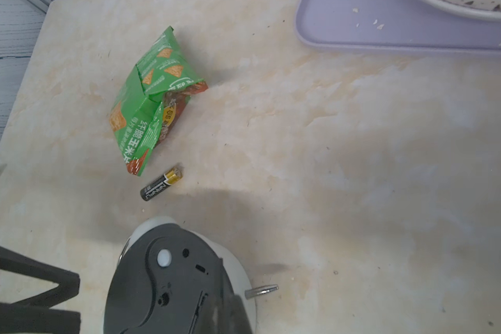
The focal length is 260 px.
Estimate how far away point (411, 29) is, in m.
0.20
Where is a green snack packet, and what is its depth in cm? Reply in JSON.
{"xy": [162, 82], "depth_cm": 24.5}
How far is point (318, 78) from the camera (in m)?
0.23
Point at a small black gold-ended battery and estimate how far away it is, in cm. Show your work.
Pixel: (172, 175)
Opposite edges: (142, 197), (181, 169)
Size in the image = sqrt((181 - 142)^2 + (197 - 169)^2) = 48 px
Real size: about 5.2 cm
Depth = focal length * real size / size in the image = 260 * 5.2 / 48 = 28.2 cm
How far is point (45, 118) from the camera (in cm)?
45.2
